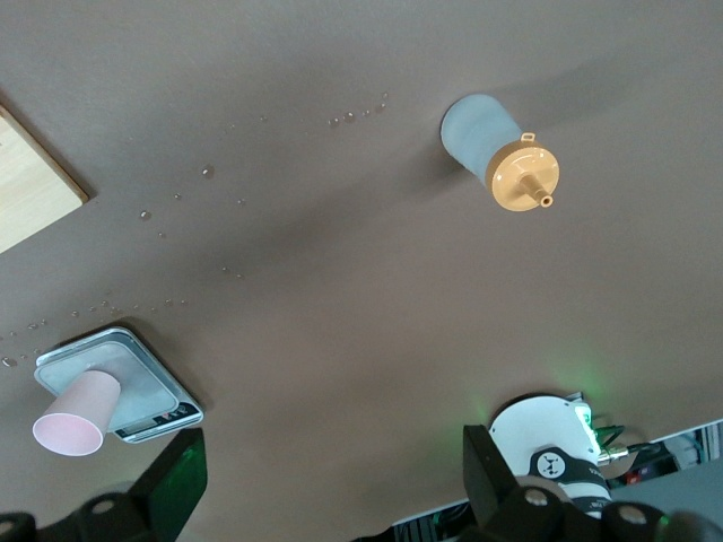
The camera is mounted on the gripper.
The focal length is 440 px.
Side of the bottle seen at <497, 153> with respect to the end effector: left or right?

right

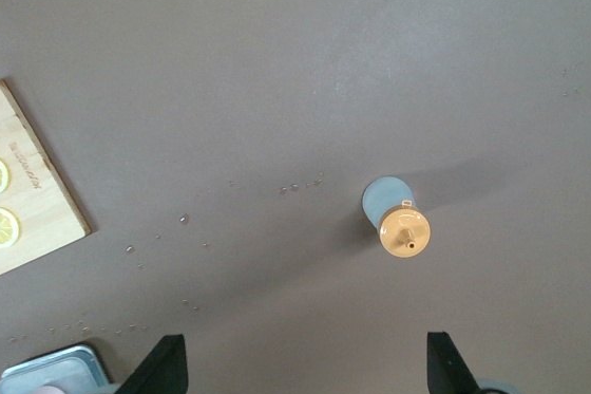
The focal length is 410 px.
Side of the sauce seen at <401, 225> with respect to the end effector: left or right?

right

